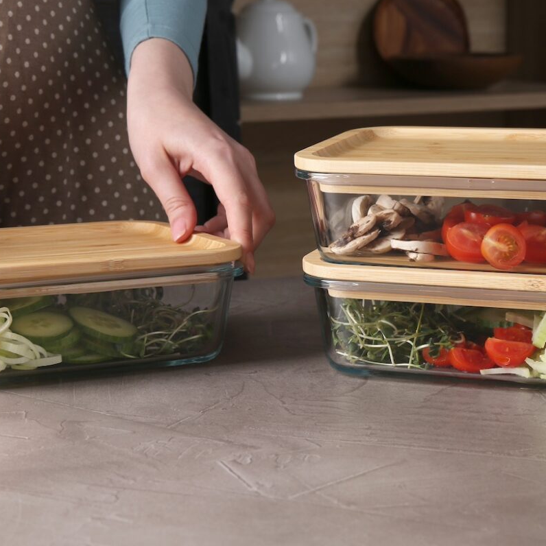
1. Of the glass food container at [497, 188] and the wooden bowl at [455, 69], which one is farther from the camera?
The wooden bowl sits farther back.
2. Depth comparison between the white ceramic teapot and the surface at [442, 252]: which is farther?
The white ceramic teapot is farther.
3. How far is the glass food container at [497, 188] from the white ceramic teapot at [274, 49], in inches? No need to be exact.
I get 46 inches.
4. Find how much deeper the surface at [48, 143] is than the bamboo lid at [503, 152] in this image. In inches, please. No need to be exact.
Estimated 12 inches.
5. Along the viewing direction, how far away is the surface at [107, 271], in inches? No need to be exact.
I'd estimate 36 inches.
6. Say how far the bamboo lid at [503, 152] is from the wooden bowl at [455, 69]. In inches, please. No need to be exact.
That's roughly 46 inches.
